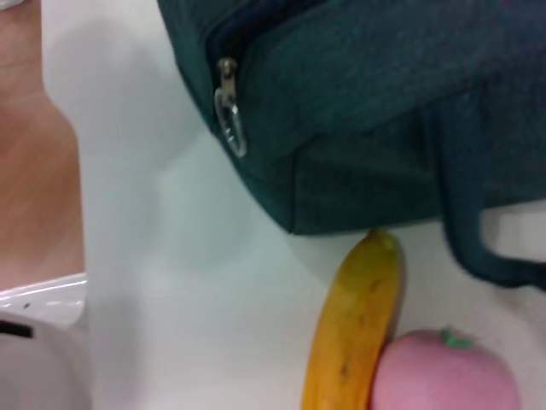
The surface at (1, 140) further away than the surface at (257, 371)? True or false? Answer: True.
distance camera the surface at (26, 216) Answer: 1.303 m.
Estimate the true distance between the surface at (1, 44) and the surface at (220, 376). Answer: 1.482 m.
Can you tell me which is farther away, the surface at (152, 43) or the surface at (1, 44)? Answer: The surface at (1, 44).
Let me know the depth of the surface at (145, 274). Answer: 0.320 m.
Depth reading at the surface at (220, 376)? Answer: 0.295 m.
How far from the surface at (26, 216) is the surface at (145, 274)? Answer: 1.125 m.
